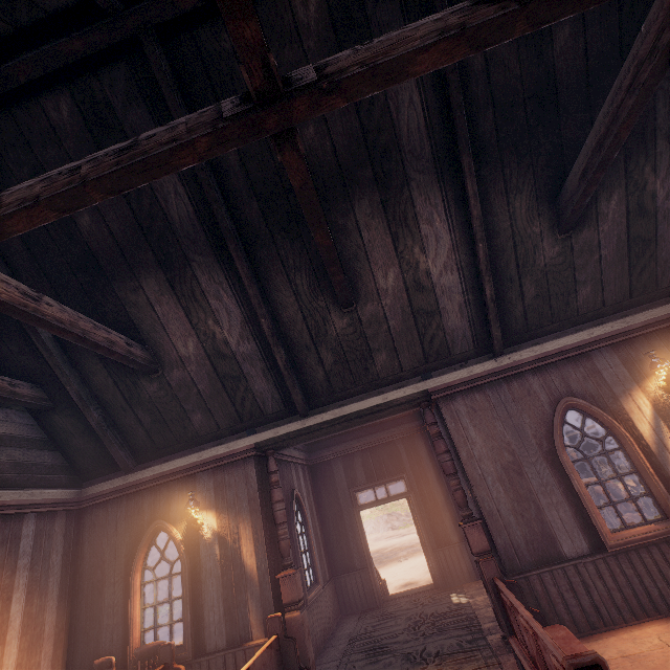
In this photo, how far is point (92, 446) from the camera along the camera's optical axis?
23.4 ft

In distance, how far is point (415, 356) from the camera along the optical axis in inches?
262

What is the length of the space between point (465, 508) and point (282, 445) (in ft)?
11.8

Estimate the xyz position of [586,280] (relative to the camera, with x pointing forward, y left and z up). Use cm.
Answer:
(622, -468, 102)

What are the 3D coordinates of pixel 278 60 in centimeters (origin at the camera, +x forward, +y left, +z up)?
(496, 83, 407)

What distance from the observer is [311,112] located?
2975 mm

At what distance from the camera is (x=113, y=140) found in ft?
17.2

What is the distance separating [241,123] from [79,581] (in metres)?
8.65

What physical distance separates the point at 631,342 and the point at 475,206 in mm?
3892

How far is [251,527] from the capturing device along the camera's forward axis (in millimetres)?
6254

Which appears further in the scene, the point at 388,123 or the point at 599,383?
the point at 599,383

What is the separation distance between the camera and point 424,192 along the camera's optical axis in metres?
5.63

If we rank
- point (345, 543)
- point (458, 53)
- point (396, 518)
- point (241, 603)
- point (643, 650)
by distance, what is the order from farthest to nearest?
point (396, 518) > point (345, 543) > point (241, 603) > point (643, 650) > point (458, 53)

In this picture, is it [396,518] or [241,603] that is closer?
[241,603]

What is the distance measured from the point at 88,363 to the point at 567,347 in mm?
9130

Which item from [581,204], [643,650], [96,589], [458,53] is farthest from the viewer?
[96,589]

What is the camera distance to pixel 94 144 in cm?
525

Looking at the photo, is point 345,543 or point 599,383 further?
point 345,543

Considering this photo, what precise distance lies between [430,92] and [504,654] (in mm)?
8402

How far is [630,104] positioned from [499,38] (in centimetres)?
231

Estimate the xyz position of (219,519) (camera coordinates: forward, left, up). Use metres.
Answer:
(6.43, 2.22, -3.55)

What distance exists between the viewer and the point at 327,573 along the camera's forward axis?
8789 mm

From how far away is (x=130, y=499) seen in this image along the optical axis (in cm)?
697
